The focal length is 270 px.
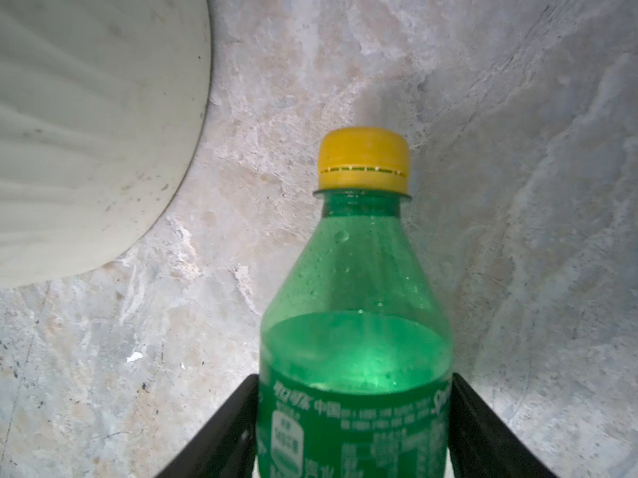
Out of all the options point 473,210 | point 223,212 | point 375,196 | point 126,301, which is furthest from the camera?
point 126,301

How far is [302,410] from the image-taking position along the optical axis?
0.066 metres

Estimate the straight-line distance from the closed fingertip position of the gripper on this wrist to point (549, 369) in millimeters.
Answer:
81

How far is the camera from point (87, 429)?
0.579 ft

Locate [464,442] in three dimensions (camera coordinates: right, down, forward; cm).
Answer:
(4.1, 5.4, 7.2)

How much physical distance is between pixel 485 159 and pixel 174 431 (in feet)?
0.658

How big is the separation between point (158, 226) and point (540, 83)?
0.188 m

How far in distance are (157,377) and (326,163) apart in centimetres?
14.9

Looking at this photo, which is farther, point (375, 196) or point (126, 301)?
point (126, 301)

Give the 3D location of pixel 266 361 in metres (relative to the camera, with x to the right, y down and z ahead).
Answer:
(-0.014, 0.031, 0.076)

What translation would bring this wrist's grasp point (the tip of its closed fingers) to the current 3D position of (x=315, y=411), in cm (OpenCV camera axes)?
(-1.1, -1.1, -3.0)

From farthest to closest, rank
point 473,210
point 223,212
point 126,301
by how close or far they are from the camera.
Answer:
1. point 126,301
2. point 223,212
3. point 473,210

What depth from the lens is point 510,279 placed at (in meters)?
0.101

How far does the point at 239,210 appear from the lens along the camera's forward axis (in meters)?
0.139

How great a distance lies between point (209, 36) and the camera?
136 millimetres

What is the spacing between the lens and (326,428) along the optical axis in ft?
0.208

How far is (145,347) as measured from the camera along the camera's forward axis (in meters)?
0.161

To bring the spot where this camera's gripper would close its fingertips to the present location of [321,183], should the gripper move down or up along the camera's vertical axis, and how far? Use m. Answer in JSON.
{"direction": "up", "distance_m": 0.065}

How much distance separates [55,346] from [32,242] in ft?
0.356

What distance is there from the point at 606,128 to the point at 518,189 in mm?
36

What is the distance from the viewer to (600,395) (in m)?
0.092

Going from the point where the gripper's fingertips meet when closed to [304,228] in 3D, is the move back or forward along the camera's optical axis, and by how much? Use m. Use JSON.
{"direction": "forward", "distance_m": 0.034}

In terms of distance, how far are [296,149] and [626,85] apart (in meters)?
0.131

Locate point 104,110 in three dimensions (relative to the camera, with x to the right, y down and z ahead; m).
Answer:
(-0.072, -0.041, 0.100)

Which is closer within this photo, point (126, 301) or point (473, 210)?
point (473, 210)

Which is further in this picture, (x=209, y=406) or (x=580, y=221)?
(x=209, y=406)

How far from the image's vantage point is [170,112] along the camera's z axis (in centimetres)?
12.3
